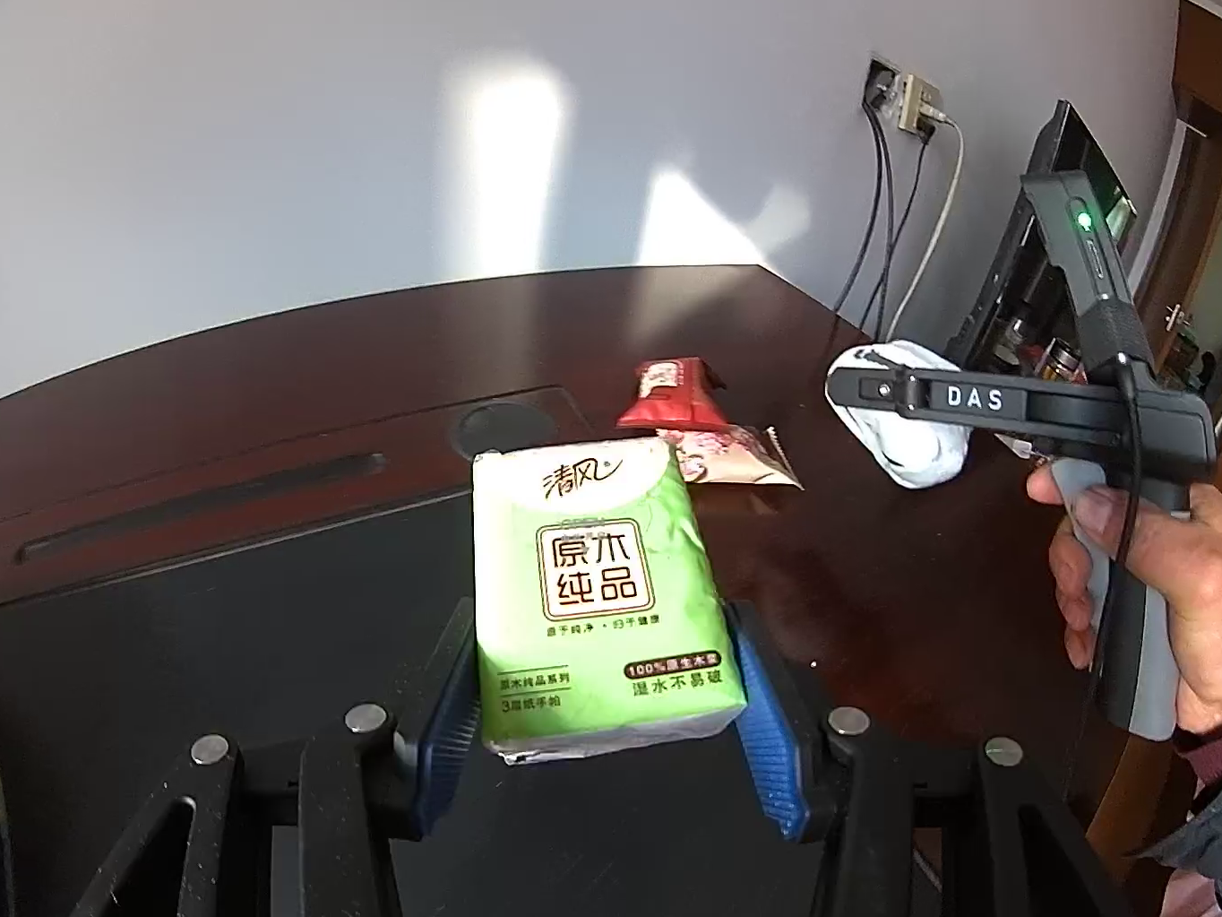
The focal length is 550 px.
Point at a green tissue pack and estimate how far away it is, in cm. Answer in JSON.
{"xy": [605, 646], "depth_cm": 9.9}
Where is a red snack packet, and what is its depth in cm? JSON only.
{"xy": [675, 400], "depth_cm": 30.0}
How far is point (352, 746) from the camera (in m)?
0.068
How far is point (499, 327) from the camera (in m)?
0.403
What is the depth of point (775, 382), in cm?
39.8
